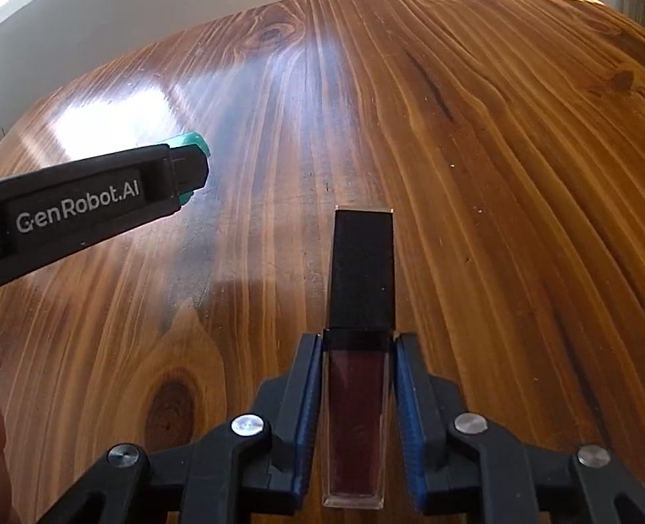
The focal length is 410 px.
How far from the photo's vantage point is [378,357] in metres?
0.112

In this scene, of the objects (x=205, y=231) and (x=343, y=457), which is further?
(x=205, y=231)

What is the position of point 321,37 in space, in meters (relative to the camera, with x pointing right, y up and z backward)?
(-0.004, 0.242, -0.401)

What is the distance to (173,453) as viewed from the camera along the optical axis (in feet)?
0.253

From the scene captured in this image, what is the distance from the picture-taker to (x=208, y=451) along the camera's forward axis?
7.3cm

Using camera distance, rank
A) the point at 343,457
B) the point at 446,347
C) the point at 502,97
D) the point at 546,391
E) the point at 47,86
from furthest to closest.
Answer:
the point at 47,86 → the point at 502,97 → the point at 446,347 → the point at 546,391 → the point at 343,457

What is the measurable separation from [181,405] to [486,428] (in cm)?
13.4

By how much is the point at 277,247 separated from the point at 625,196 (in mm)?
190

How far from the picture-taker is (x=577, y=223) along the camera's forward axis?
0.174 m

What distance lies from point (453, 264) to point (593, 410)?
0.293 feet

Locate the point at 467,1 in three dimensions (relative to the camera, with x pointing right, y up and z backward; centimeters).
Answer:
(17.4, 32.2, -41.1)

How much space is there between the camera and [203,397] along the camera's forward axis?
166 millimetres

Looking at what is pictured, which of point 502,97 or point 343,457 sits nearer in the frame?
point 343,457

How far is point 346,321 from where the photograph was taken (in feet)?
0.378

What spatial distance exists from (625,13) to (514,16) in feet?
3.701

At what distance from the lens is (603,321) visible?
0.460 ft

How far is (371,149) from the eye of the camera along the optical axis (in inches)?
9.69

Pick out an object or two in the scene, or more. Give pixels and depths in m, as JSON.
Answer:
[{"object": "lip-gloss tube", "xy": [354, 379], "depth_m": 0.112}]
